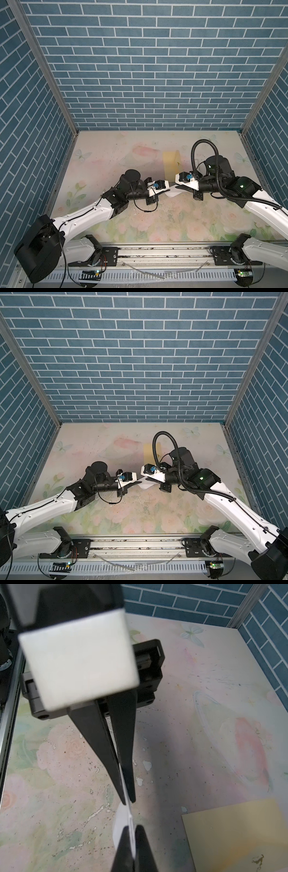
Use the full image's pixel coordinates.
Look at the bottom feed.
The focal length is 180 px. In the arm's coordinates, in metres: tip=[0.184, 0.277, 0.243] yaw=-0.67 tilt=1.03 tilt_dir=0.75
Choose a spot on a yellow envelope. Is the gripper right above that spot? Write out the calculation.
Yellow envelope: pixel (238, 836)
Where the gripper would land: (94, 845)
Gap right in the picture ~ 0.263 m
Gap up in the picture ~ 0.012 m
Picture right, in the arm's axes = (cos(yaw), sin(yaw)) = (cos(-0.67), sin(-0.67)) = (0.784, -0.621)
Picture up, in the arm's axes = (-sin(yaw), cos(yaw)) = (0.621, 0.784)
Move = gap right * picture right + gap up * picture up = 0.263 * (0.784, -0.621) + 0.012 * (0.621, 0.784) = (0.214, -0.154) m
Target = tip + move = (0.184, 0.277) + (0.214, -0.154) = (0.398, 0.123) m
Length of the move = sqrt(0.214**2 + (-0.154)**2) = 0.264 m
Lined up (within 0.02 m)? 0.264 >= 0.02, so no
